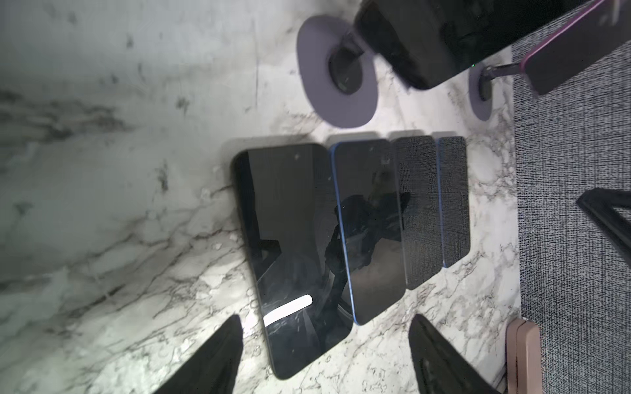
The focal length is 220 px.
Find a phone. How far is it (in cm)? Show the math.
Location: (283, 178)
Opposite edges: (278, 147), (311, 362)
Size in the image = √((311 - 278)² + (362 - 147)²) = 218 px
Actual size ≈ 14.5 cm
Depth = focal length · actual size / size in the image = 220 · 14.5 / 218 = 14.6 cm
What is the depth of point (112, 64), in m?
0.105
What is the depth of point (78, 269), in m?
0.099
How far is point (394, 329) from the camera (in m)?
0.223
